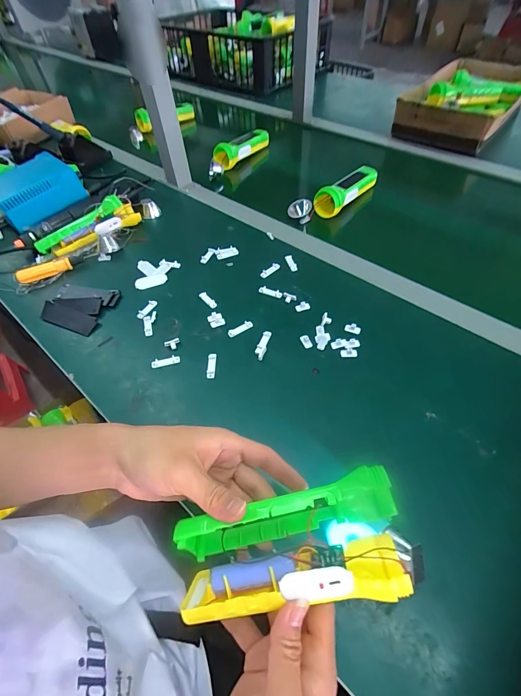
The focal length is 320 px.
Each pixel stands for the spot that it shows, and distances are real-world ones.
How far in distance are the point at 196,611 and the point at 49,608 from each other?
9.9 centimetres

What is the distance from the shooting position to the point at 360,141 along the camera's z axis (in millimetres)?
915

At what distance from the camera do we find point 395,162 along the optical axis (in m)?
0.92

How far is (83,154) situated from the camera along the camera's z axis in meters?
0.79

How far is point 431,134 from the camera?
2.637ft

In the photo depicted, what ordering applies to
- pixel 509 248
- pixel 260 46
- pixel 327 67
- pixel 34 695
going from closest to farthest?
pixel 34 695 → pixel 509 248 → pixel 260 46 → pixel 327 67

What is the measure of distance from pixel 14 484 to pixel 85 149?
0.80 meters

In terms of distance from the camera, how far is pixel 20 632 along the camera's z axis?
19.4cm

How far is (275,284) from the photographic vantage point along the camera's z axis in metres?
0.51

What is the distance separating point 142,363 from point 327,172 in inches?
36.85

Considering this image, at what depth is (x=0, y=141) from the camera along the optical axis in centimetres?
80.4

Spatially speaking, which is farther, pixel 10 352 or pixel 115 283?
pixel 10 352

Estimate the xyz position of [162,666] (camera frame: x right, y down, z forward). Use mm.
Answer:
(-85, 276, 281)

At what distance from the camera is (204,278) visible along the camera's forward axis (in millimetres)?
540

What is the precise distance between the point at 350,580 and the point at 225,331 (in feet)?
1.06

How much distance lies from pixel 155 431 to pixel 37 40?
2500mm

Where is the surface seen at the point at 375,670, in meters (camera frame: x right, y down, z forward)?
(0.090, 0.254, 0.255)

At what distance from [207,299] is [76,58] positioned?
199.0 cm

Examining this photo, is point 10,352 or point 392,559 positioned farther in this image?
point 10,352

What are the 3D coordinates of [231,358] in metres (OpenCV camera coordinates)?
(-0.039, 0.014, 0.431)

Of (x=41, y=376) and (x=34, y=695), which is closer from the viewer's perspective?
(x=34, y=695)

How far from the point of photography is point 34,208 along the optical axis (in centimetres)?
60.7

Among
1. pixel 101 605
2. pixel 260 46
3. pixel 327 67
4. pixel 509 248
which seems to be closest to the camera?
pixel 101 605
